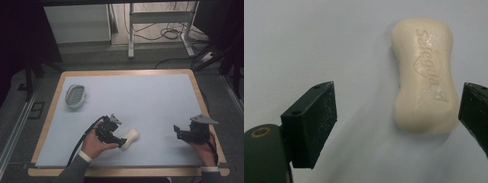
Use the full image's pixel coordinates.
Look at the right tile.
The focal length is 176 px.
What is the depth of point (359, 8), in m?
0.168
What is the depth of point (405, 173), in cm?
13.8
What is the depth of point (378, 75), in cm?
15.5
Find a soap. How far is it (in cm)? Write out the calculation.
Pixel: (424, 76)
Endpoints: (423, 18), (427, 132)
Size in pixels = sqrt((427 - 423)^2 + (132 - 18)^2) = 114 px
True size ≈ 8.9 cm
Distance from the camera = focal length * true size / size in pixels = 176 * 8.9 / 114 = 13.7 cm
